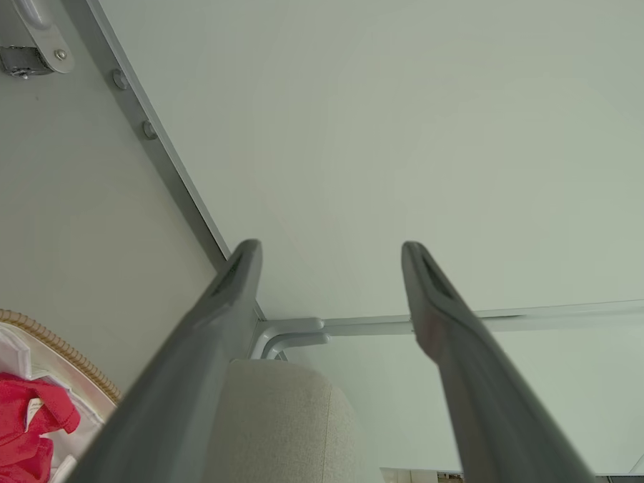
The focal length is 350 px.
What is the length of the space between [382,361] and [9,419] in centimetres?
87.1

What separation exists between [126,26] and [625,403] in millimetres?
1554

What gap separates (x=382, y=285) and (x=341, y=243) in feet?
0.518

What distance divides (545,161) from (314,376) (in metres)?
0.563

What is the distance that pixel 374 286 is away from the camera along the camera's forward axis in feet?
2.748

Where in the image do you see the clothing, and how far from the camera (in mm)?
(0, 430), 317 mm

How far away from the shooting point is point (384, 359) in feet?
3.358

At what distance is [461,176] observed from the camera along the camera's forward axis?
0.622 meters

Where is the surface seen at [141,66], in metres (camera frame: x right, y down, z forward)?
(-0.302, -0.296, 0.567)

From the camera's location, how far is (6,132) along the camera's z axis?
1.463 feet

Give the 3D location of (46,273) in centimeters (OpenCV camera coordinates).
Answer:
(-39.1, 4.5, 48.5)

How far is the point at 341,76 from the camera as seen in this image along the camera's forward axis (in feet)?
1.766

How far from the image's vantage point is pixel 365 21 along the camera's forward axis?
48.6 centimetres

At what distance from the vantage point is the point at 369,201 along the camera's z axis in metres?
0.686

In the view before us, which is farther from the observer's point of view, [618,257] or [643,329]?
[643,329]

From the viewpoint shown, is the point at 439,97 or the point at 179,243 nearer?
the point at 439,97

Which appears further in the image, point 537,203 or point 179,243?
point 179,243

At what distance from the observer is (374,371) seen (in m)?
1.068
